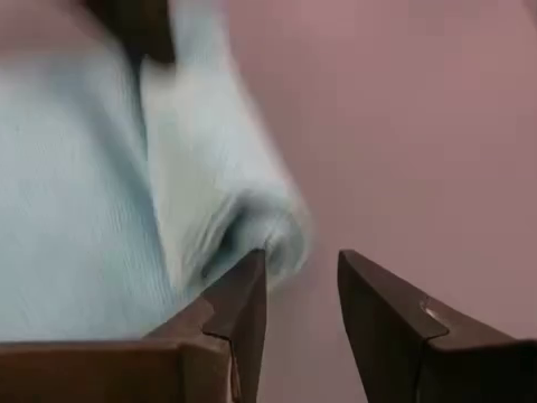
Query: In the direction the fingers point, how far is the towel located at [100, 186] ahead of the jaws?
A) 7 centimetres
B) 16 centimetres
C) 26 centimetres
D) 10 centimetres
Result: A
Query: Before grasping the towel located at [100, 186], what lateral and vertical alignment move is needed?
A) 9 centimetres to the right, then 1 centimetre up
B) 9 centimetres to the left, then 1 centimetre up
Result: B
